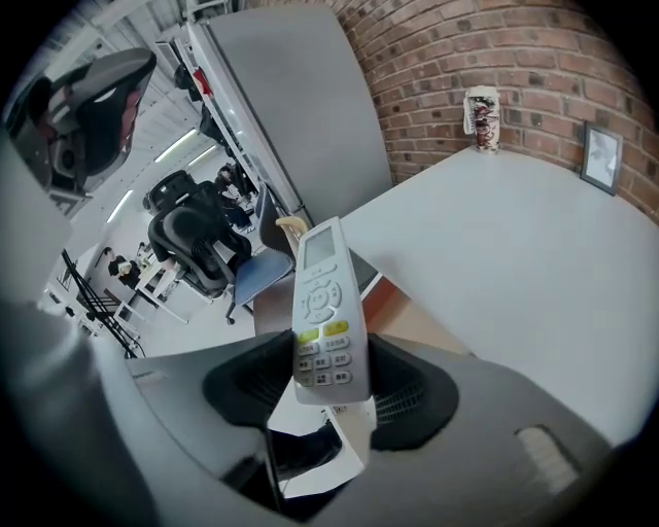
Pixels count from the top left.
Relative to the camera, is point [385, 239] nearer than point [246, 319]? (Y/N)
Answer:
Y.
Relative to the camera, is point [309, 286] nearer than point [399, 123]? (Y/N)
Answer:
Y.
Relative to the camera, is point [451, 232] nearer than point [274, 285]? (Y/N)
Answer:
Y.
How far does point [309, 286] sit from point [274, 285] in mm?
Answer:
658
